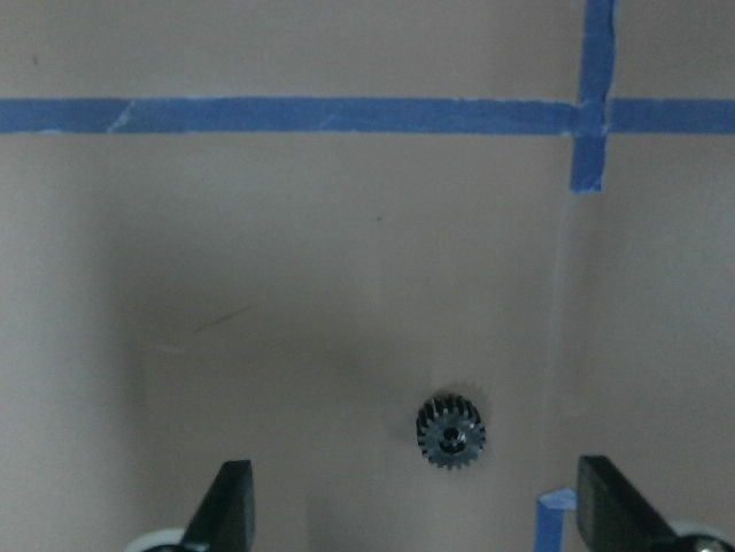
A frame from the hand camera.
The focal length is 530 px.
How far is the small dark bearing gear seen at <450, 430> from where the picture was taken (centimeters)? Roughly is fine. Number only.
17
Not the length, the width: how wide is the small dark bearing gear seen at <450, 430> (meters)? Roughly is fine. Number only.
0.02
